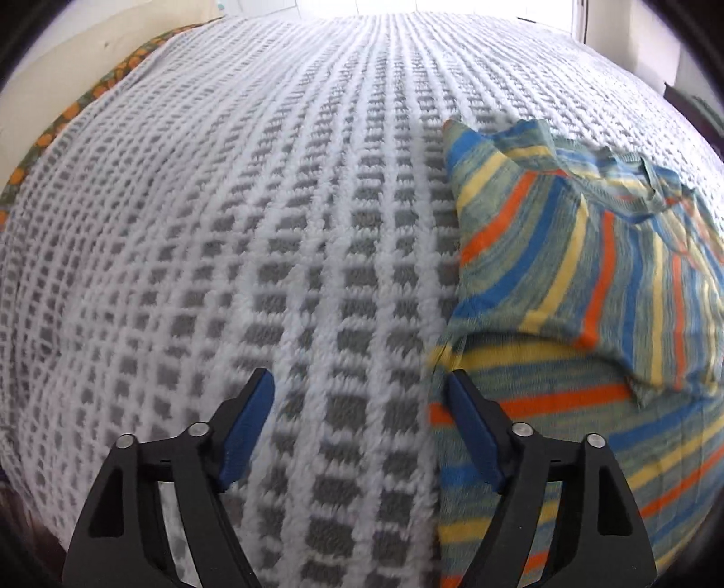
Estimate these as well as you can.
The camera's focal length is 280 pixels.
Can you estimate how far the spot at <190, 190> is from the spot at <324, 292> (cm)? It comes to 17.8 cm.
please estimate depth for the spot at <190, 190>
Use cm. Around 20.0 cm.
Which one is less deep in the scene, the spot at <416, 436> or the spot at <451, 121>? The spot at <416, 436> is closer to the camera.
